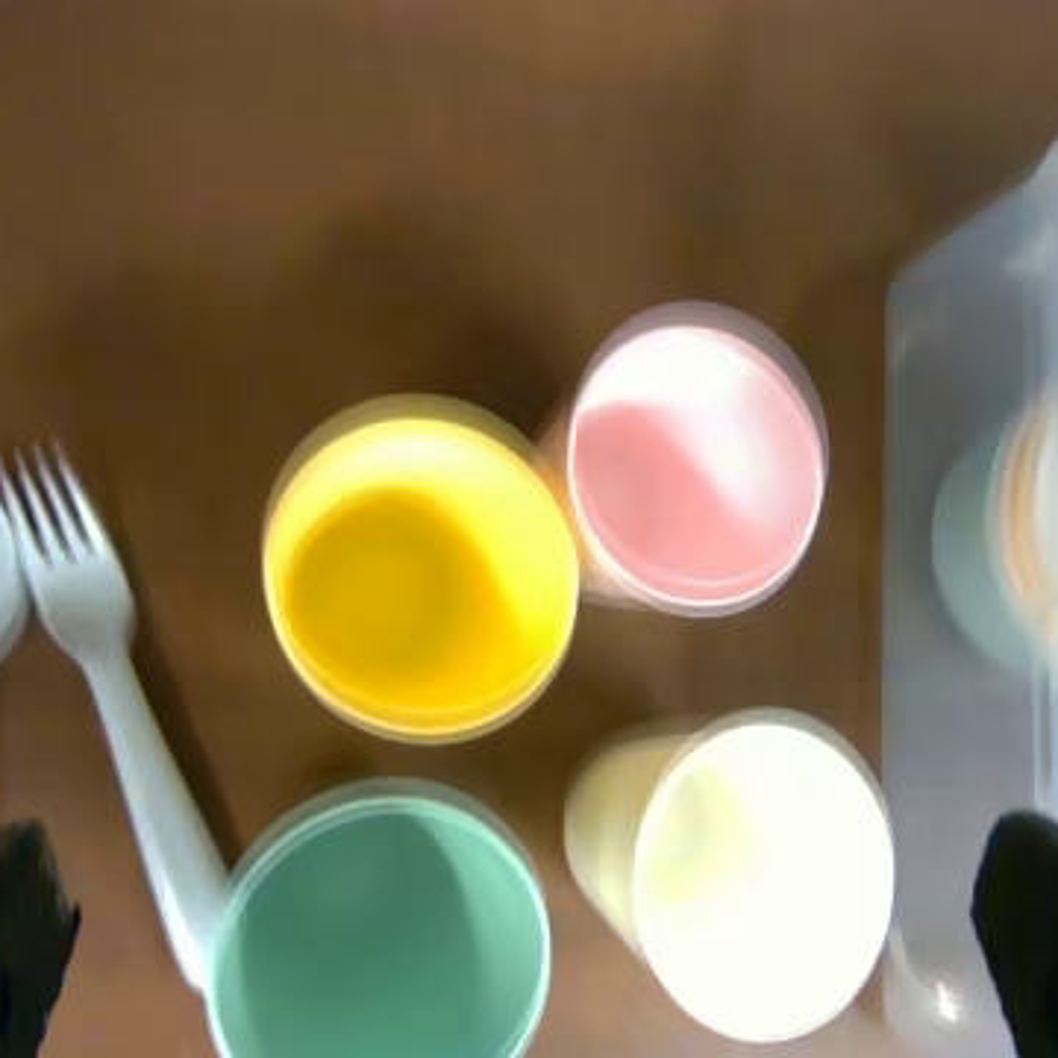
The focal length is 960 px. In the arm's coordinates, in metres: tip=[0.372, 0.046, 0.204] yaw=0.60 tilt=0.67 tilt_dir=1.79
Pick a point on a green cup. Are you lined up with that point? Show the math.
Green cup: pixel (383, 944)
Spot straight below the gripper: (336, 744)
Gap right in the image: about 0.014 m
Gap up in the image: about -0.057 m
Image right, in the arm's axes = (cos(yaw), sin(yaw)) = (cos(0.60), sin(0.60)) = (0.825, 0.565)
Image up, in the arm's axes = (-sin(yaw), cos(yaw)) = (-0.565, 0.825)
Move = gap right * image right + gap up * image up = 0.014 * (0.825, 0.565) + (-0.057) * (-0.565, 0.825) = (0.044, -0.039) m
Target = tip + move = (0.372, 0.046) + (0.044, -0.039) = (0.416, 0.007) m
Distance to move = sqrt(0.044^2 + (-0.039)^2) = 0.059 m
Lined up (within 0.02 m)? 0.059 >= 0.02, so no
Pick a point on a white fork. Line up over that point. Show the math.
White fork: pixel (74, 574)
Spot straight below the gripper: (336, 744)
Gap right in the image: about -0.077 m
Gap up in the image: about 0.049 m
Image right, in the arm's axes = (cos(yaw), sin(yaw)) = (cos(0.60), sin(0.60)) = (0.825, 0.565)
Image up, in the arm's axes = (-sin(yaw), cos(yaw)) = (-0.565, 0.825)
Move = gap right * image right + gap up * image up = -0.077 * (0.825, 0.565) + 0.049 * (-0.565, 0.825) = (-0.091, -0.003) m
Target = tip + move = (0.372, 0.046) + (-0.091, -0.003) = (0.281, 0.043) m
Distance to move = sqrt((-0.091)^2 + (-0.003)^2) = 0.091 m
Lined up before the move (within 0.02 m)? 0.091 >= 0.02, so no
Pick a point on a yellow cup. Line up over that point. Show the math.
Yellow cup: pixel (421, 571)
Spot straight below the gripper: (336, 744)
Gap right in the image: about 0.024 m
Gap up in the image: about 0.054 m
Image right, in the arm's axes = (cos(yaw), sin(yaw)) = (cos(0.60), sin(0.60)) = (0.825, 0.565)
Image up, in the arm's axes = (-sin(yaw), cos(yaw)) = (-0.565, 0.825)
Move = gap right * image right + gap up * image up = 0.024 * (0.825, 0.565) + 0.054 * (-0.565, 0.825) = (-0.011, 0.058) m
Target = tip + move = (0.372, 0.046) + (-0.011, 0.058) = (0.361, 0.104) m
Distance to move = sqrt((-0.011)^2 + 0.058^2) = 0.059 m
Lined up before the move (within 0.02 m)? 0.059 >= 0.02, so no
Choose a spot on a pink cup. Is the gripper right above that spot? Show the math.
Pink cup: pixel (689, 442)
Spot straight below the gripper: (336, 744)
Gap right in the image: about 0.098 m
Gap up in the image: about 0.093 m
Image right, in the arm's axes = (cos(yaw), sin(yaw)) = (cos(0.60), sin(0.60)) = (0.825, 0.565)
Image up, in the arm's axes = (-sin(yaw), cos(yaw)) = (-0.565, 0.825)
Move = gap right * image right + gap up * image up = 0.098 * (0.825, 0.565) + 0.093 * (-0.565, 0.825) = (0.028, 0.132) m
Target = tip + move = (0.372, 0.046) + (0.028, 0.132) = (0.400, 0.178) m
Distance to move = sqrt(0.028^2 + 0.132^2) = 0.135 m
Lined up (within 0.02 m)? 0.135 >= 0.02, so no
